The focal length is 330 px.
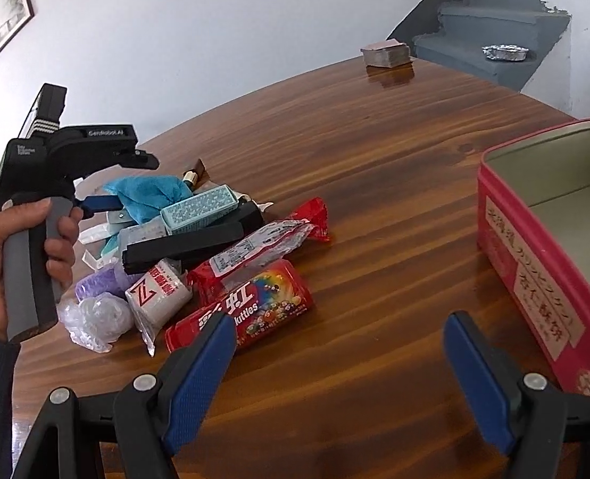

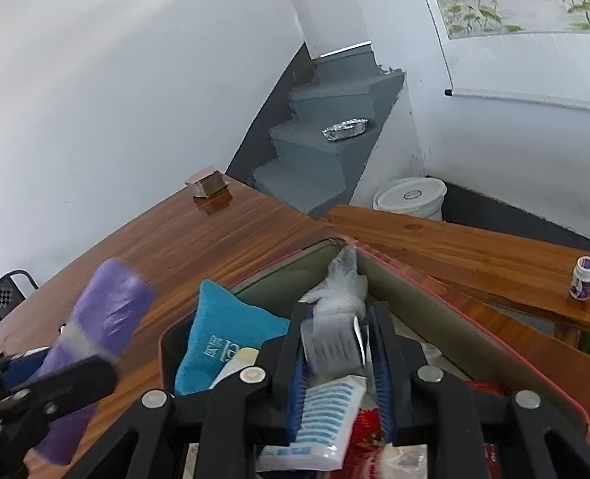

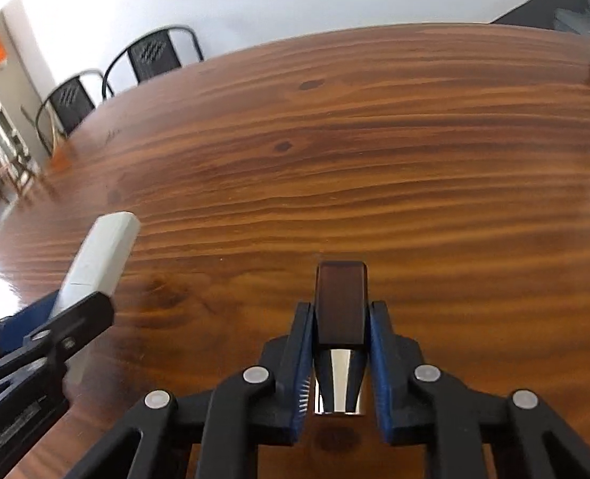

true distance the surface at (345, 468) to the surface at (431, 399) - 70 mm.
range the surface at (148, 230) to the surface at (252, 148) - 107 mm.
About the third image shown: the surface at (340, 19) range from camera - 1326 mm.
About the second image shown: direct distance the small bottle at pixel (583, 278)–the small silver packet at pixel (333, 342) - 608 mm.
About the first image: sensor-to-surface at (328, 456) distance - 128 mm.
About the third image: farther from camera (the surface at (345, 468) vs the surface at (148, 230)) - The surface at (148, 230).
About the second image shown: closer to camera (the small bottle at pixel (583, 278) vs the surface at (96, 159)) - The small bottle at pixel (583, 278).
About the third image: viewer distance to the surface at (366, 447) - 109 mm.
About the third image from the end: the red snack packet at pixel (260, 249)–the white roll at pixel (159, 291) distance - 80 mm.
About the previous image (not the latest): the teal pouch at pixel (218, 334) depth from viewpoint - 223 mm.
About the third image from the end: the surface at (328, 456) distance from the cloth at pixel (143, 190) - 298 mm.
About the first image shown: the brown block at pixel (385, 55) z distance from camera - 558 mm.
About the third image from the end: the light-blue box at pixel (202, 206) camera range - 279 mm.
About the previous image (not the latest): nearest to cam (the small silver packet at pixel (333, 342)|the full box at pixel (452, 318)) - The small silver packet.
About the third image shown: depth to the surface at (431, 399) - 63 mm.
